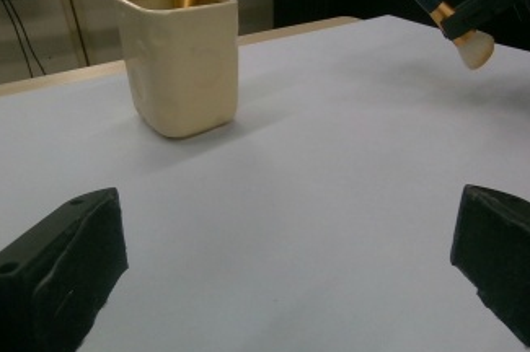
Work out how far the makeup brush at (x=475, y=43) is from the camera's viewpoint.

347 millimetres, roughly.

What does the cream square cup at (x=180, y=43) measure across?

Somewhere near 94 millimetres.

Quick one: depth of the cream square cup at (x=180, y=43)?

Maybe 261 millimetres.

